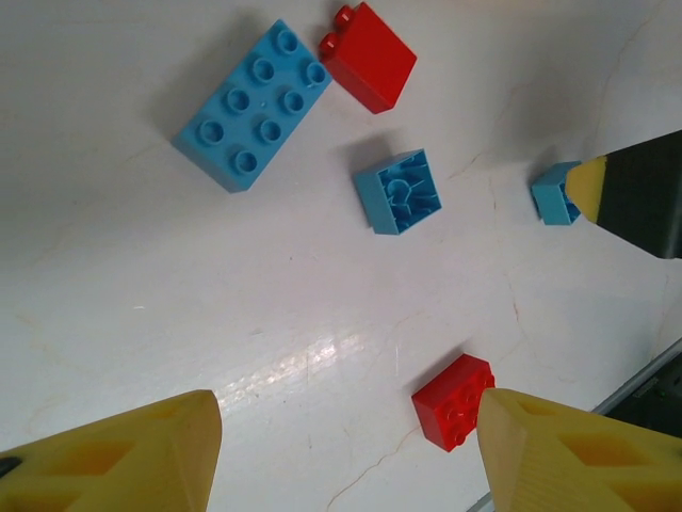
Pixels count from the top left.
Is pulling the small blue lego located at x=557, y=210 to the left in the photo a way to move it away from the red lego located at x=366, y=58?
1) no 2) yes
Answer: 1)
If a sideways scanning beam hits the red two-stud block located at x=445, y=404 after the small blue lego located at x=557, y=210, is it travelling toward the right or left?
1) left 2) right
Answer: 1)
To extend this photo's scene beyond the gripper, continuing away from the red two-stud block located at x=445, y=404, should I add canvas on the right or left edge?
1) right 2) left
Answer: 2)
